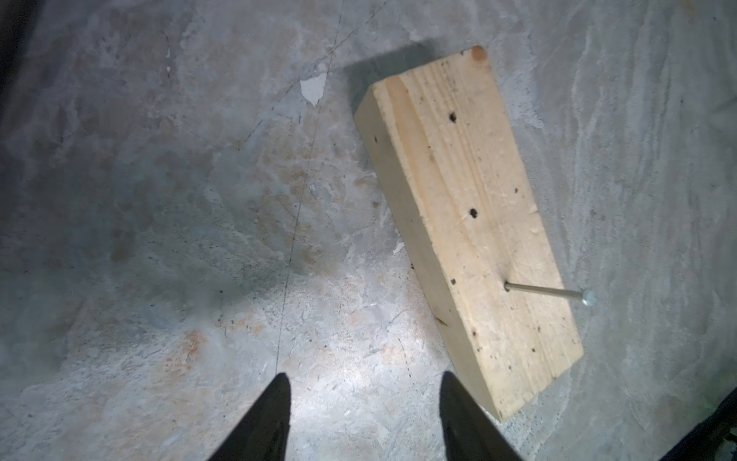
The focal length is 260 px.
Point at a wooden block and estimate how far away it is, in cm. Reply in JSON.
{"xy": [431, 116], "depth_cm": 14.4}
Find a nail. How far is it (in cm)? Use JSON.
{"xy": [549, 292], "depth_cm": 12.9}
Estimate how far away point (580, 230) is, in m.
0.230
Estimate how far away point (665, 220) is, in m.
0.261
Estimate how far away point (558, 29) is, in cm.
22.2
